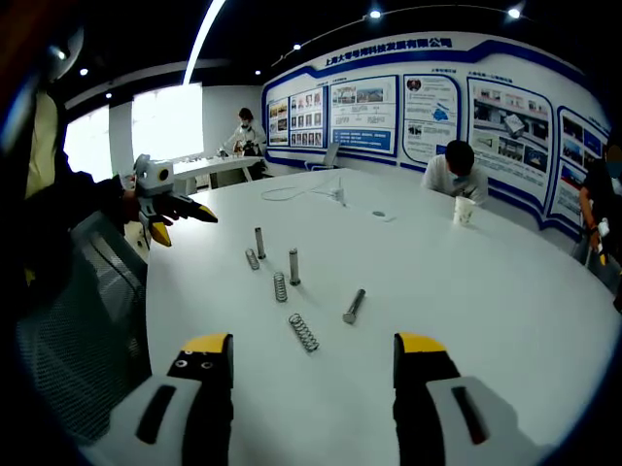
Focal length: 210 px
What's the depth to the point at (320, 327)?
roughly 0.236m
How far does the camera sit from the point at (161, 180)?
roughly 0.297m
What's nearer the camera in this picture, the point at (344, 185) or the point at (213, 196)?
the point at (213, 196)
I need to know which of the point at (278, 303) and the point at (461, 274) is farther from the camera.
the point at (461, 274)
